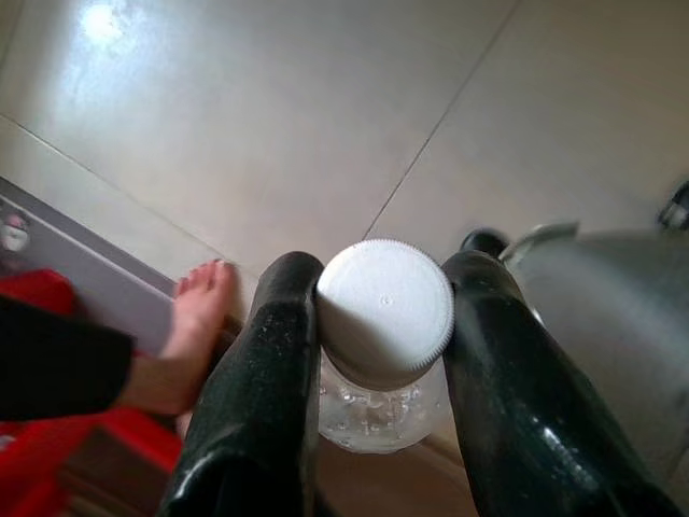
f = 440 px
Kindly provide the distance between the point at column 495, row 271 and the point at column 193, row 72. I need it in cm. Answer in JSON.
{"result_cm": 65.6}
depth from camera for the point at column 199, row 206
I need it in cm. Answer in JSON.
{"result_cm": 66.7}
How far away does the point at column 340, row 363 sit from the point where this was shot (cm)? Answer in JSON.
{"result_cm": 8.1}
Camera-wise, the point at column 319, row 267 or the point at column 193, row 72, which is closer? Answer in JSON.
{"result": "point at column 319, row 267"}
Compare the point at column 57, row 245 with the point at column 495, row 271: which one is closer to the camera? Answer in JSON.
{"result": "point at column 495, row 271"}
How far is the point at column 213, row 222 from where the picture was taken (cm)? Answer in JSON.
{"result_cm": 66.9}
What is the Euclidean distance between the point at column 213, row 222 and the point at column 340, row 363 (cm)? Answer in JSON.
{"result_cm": 62.7}
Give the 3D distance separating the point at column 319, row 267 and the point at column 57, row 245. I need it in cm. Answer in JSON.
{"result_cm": 78.9}
